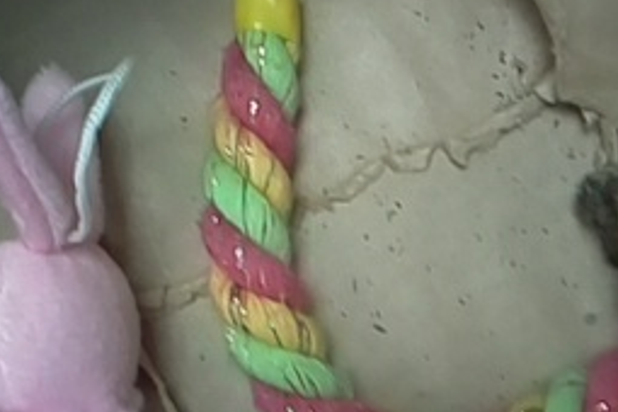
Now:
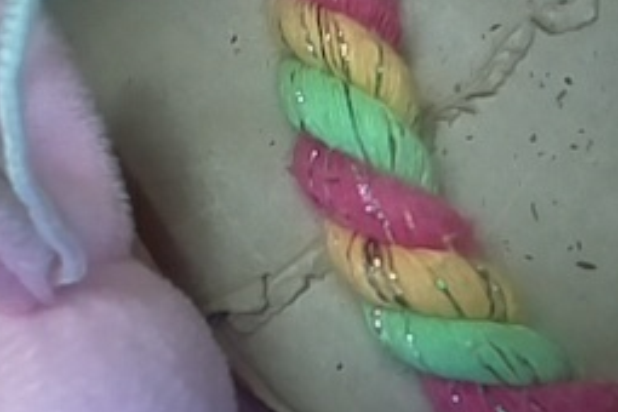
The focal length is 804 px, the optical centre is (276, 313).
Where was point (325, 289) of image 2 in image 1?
[204, 305]
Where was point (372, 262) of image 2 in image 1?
[233, 299]
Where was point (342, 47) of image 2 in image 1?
[248, 157]
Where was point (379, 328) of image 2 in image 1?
[229, 340]
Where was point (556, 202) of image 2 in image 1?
[370, 282]
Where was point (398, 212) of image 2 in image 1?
[257, 272]
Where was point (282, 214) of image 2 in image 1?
[188, 246]
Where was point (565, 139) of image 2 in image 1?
[386, 243]
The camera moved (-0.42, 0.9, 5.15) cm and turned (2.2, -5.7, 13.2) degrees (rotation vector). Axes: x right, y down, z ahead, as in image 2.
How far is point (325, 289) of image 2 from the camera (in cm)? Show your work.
Match in image 1: (204, 305)
Lens distortion: small
Corrected for the turn = (204, 305) rotated by (-2.2, 5.7, -13.2) degrees = (287, 343)
Parallax in y = 343 - 289 = 54 px
Pixels from centre = 343 - 313 = 30 px
Depth = (focal length * move down - pixels from centre * move ahead) / parallax = (804 * 0.9 - 30 * 5.15) / 54 = (723.6 - 154.5) / 54 = 569.1 / 54 = 10.5 cm
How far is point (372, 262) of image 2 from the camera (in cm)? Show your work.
Match in image 1: (233, 299)
Lens distortion: small
Corrected for the turn = (233, 299) rotated by (-2.2, 5.7, -13.2) degrees = (314, 331)
Parallax in y = 331 - 262 = 69 px
Pixels from centre = 331 - 313 = 18 px
Depth = (focal length * move down - pixels from centre * move ahead) / parallax = (804 * 0.9 - 18 * 5.15) / 69 = (723.6 - 92.7) / 69 = 630.9 / 69 = 9.1 cm
